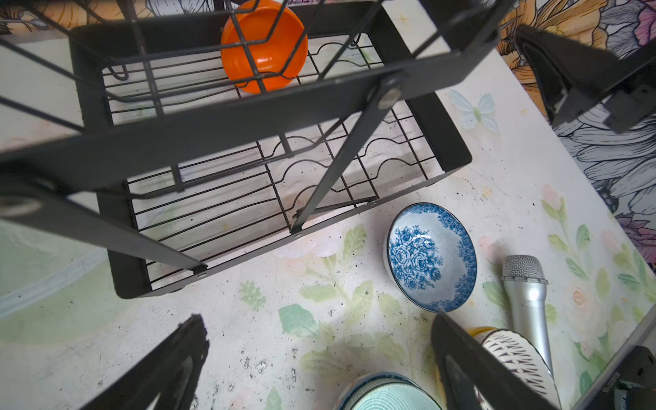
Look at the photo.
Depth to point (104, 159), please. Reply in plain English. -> That's 6.1 centimeters.
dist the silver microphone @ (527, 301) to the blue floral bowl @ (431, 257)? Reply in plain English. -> Close to 13.3 centimeters.
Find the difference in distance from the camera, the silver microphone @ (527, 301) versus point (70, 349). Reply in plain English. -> The silver microphone @ (527, 301) is 8.6 centimeters farther back.
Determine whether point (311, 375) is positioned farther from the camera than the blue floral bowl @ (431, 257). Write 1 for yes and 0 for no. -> 0
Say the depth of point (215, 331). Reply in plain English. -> It's roughly 24.9 centimeters from the lens.
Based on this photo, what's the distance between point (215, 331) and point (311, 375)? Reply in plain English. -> That's roughly 11.5 centimeters.
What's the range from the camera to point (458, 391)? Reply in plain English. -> Its depth is about 8.1 centimeters.
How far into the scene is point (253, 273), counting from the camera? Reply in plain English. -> The depth is 27.4 centimeters.
